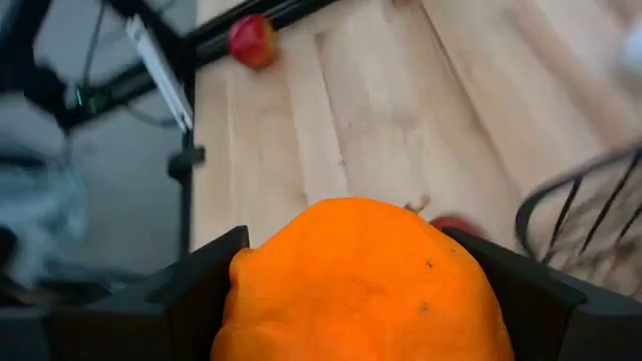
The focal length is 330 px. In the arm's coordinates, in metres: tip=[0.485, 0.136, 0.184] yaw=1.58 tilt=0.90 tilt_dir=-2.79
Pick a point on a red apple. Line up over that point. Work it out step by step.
Red apple: at (253, 34)
Going straight down, the gripper lands at: (349, 238)
Offset right in the picture ≈ -0.152 m
Offset up in the picture ≈ 0.318 m
Picture right, in the arm's axes = (cos(yaw), sin(yaw)) = (cos(1.58), sin(1.58)) = (-0.009, 1.000)
Picture up, in the arm's axes = (-sin(yaw), cos(yaw)) = (-1.000, -0.009)
Move = offset right · picture right + offset up · picture up = -0.152 · (-0.009, 1.000) + 0.318 · (-1.000, -0.009) = (-0.317, -0.155) m
Goal = tip + move = (0.485, 0.136) + (-0.317, -0.155) = (0.168, -0.019) m
Distance to move = √((-0.317)² + (-0.155)²) = 0.353 m
Lined up before the move (within 0.02 m)? 0.353 ≥ 0.02, so no
